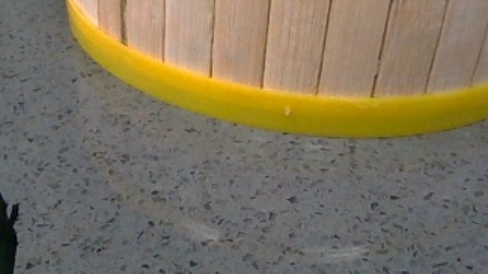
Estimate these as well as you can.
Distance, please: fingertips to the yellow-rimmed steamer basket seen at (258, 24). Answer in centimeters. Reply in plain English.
The yellow-rimmed steamer basket seen at (258, 24) lies roughly 9.3 centimeters from the fingertips.
